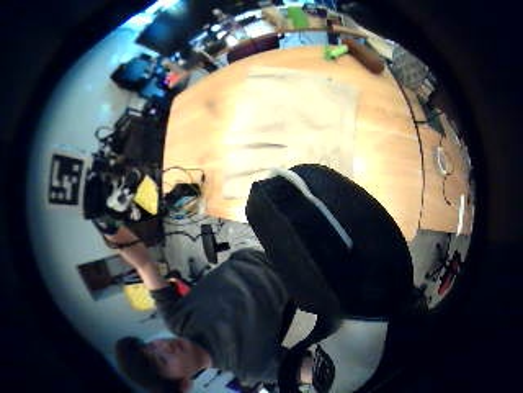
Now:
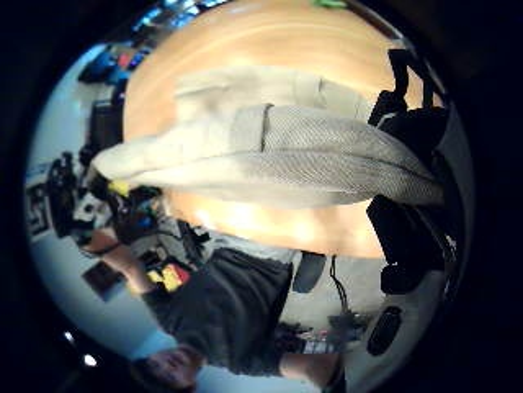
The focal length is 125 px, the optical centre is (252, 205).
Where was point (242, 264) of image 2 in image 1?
[260, 263]
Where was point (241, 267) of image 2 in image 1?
[258, 267]
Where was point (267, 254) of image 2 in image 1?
hidden
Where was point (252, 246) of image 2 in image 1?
hidden
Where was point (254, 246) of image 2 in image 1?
hidden
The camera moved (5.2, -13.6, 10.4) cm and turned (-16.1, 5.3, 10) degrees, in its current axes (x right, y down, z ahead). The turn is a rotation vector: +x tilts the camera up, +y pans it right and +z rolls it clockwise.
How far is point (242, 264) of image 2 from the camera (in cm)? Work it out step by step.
Same point in image 1: (260, 263)
Lens distortion: small
With the camera's turn undone = (260, 263) rotated by (16.1, -5.3, -10) degrees = (254, 223)
Shift in y = 223 - 264 = -41 px
Pixels from centre = 223 - 205 = 18 px
Depth = (focal length * move down - pixels from centre * move ahead) / shift = (125 * (-13.6) - 18 * 10.4) / (-41) = (-1700 - 187.2) / (-41) = -1887.2 / (-41) = 46.0 cm
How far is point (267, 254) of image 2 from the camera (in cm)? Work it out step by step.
Same point in image 1: hidden, so can't triangulate
Depth ≈ 49.6 cm
